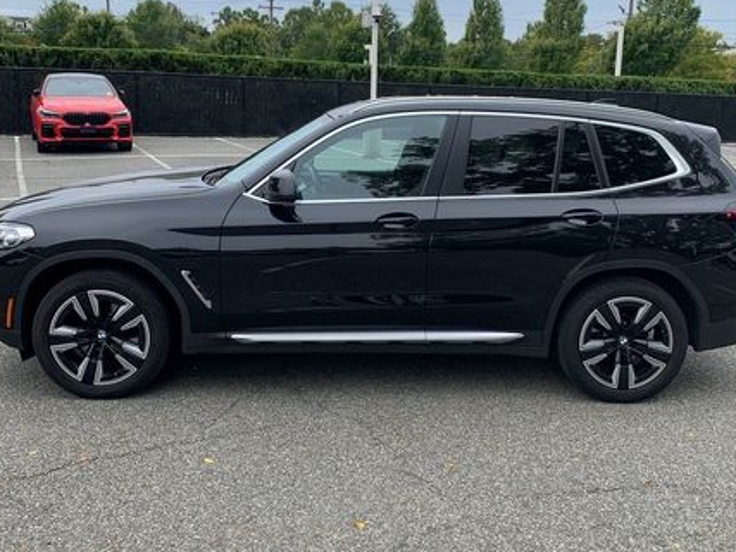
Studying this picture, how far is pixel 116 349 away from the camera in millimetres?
4612

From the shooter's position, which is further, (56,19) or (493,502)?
(56,19)

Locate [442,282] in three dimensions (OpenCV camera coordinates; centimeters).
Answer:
(40, 3, 461)

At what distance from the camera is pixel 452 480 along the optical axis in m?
3.81

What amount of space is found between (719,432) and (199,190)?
307 cm

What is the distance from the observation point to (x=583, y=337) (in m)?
4.73

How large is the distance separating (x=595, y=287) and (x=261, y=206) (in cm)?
191

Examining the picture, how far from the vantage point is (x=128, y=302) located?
4.57 m

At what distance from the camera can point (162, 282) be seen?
4530 mm

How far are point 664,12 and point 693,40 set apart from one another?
430 centimetres

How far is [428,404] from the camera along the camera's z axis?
4677mm

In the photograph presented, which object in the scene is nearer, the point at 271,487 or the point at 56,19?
the point at 271,487

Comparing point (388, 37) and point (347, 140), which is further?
point (388, 37)

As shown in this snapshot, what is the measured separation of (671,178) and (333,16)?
52256mm

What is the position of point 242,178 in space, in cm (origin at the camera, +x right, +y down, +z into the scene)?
(-70, -54, 467)

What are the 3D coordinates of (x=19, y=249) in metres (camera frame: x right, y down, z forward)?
(-1.86, -0.14, 4.51)

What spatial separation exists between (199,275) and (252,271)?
0.29 m

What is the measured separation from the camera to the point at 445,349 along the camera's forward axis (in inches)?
185

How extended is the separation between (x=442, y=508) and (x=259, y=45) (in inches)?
1727

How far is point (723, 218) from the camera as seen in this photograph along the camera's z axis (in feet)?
15.4

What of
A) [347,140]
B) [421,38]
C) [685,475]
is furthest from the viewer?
[421,38]

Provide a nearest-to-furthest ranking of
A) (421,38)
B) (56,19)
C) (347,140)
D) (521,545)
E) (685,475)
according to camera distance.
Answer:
(521,545)
(685,475)
(347,140)
(421,38)
(56,19)

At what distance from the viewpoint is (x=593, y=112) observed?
15.9ft
